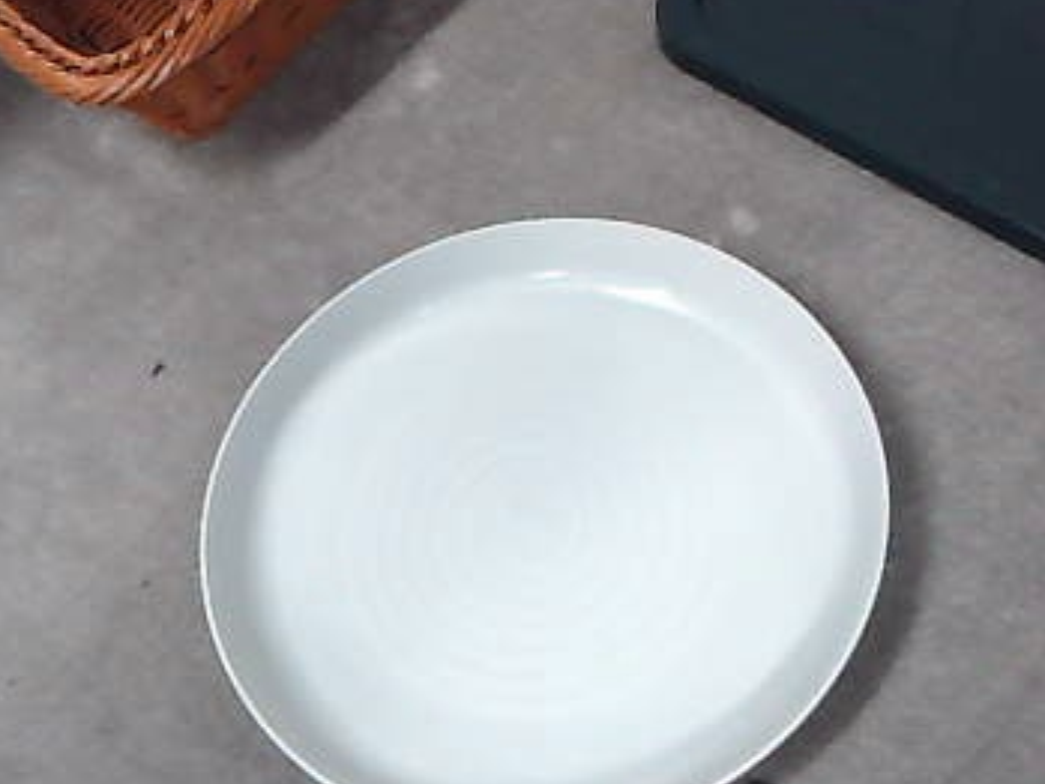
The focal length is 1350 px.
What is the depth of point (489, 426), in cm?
39.6
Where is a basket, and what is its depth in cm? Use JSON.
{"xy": [175, 31], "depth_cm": 42.2}
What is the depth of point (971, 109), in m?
0.391
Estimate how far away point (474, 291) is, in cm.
41.3
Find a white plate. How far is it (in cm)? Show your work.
Location: (549, 501)
Edge pixels: (202, 531), (887, 531)
Size in the image = 887 − 202 = 685 px
True size ≈ 18.5 cm
Distance from the camera = focal length × true size ÷ size in the image = 1350 × 18.5 ÷ 685 = 36.5 cm
